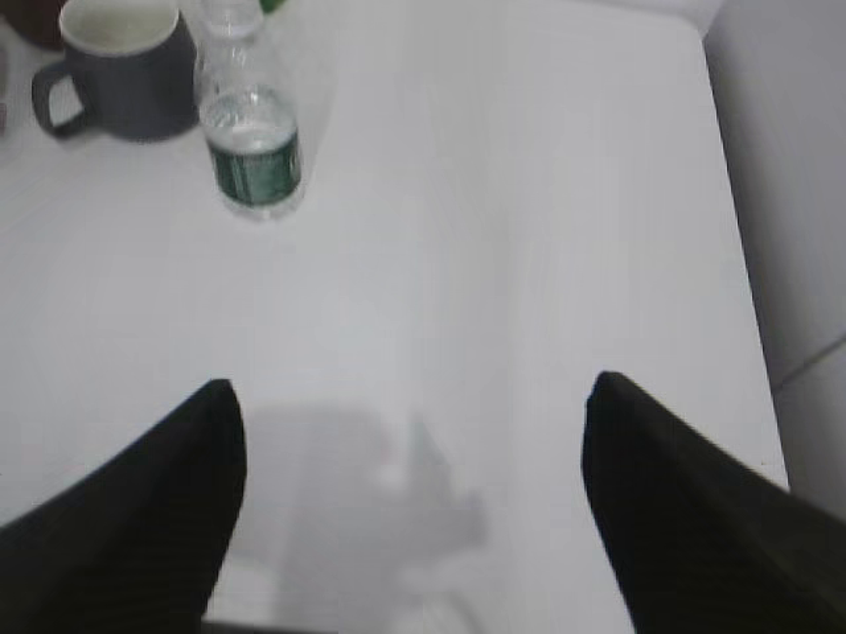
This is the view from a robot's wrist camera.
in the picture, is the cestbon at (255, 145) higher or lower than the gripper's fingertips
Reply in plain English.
The cestbon at (255, 145) is higher in the picture.
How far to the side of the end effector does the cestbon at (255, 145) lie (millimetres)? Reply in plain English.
With respect to the gripper tips, the lateral displacement of the cestbon at (255, 145) is 99 mm left.
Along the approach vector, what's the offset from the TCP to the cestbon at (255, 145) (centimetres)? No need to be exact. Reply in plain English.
Along the gripper's pointing direction, the cestbon at (255, 145) lies ahead of the fingertips by 32 cm.
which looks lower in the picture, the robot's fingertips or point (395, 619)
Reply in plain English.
Point (395, 619) is lower in the picture.
